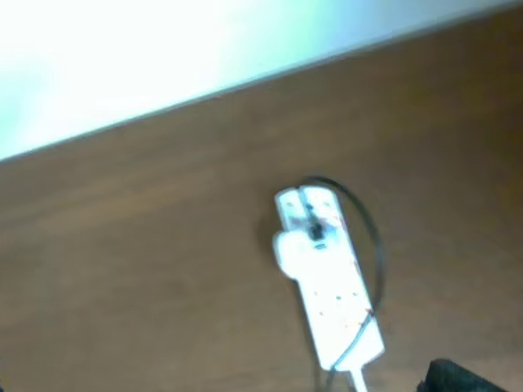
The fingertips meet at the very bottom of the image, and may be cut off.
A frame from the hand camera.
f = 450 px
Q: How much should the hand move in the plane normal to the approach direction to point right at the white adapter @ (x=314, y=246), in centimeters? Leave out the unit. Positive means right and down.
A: 10.9, 16.3
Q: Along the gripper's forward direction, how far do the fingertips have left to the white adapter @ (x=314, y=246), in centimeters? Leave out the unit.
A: 35.3
